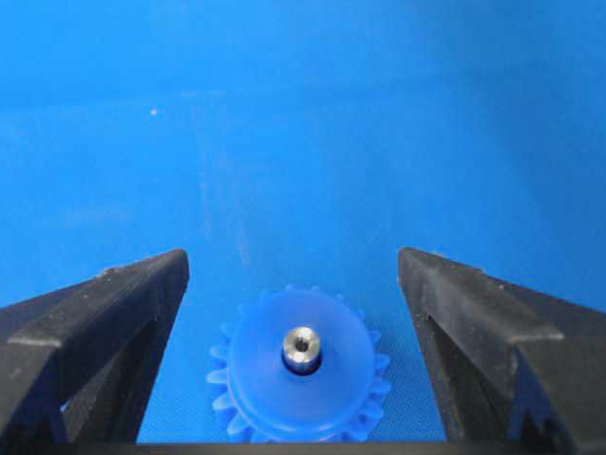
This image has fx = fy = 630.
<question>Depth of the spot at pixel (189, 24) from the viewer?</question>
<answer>The spot at pixel (189, 24) has a depth from the camera of 33.8 cm.</answer>
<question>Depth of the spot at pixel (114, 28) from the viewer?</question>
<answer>The spot at pixel (114, 28) has a depth from the camera of 33.3 cm.</answer>
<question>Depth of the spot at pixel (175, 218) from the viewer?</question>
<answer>The spot at pixel (175, 218) has a depth from the camera of 27.6 cm.</answer>
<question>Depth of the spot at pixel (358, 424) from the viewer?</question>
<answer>The spot at pixel (358, 424) has a depth from the camera of 20.4 cm.</answer>
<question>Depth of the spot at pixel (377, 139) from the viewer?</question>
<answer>The spot at pixel (377, 139) has a depth from the camera of 30.6 cm.</answer>
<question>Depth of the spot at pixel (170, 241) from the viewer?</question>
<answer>The spot at pixel (170, 241) has a depth from the camera of 27.0 cm.</answer>
